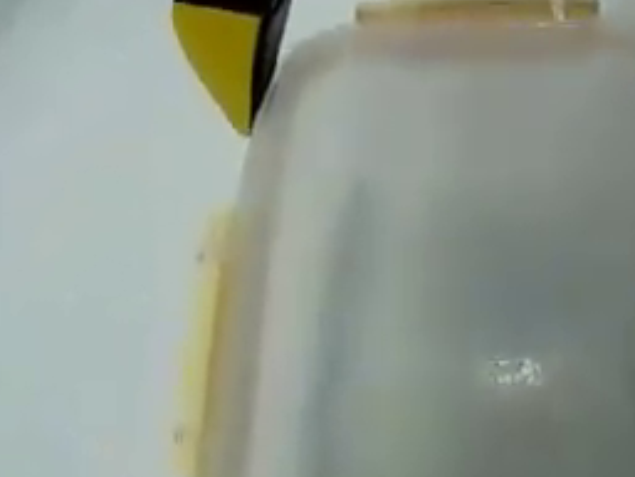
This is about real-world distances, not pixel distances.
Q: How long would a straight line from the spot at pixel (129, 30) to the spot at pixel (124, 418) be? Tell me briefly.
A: They're about 9.2 inches apart.
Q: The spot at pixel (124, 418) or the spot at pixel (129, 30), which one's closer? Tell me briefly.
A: The closer one is the spot at pixel (124, 418).
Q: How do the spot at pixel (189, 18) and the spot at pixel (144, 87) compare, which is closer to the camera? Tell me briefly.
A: Pretty sure it's the spot at pixel (189, 18).
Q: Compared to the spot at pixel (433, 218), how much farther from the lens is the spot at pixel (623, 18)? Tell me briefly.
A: It's 2.0 inches farther away.
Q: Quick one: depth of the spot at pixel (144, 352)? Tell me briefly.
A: Roughly 8.3 inches.
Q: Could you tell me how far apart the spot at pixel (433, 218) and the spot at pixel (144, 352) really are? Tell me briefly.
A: Around 5.5 inches, point to point.
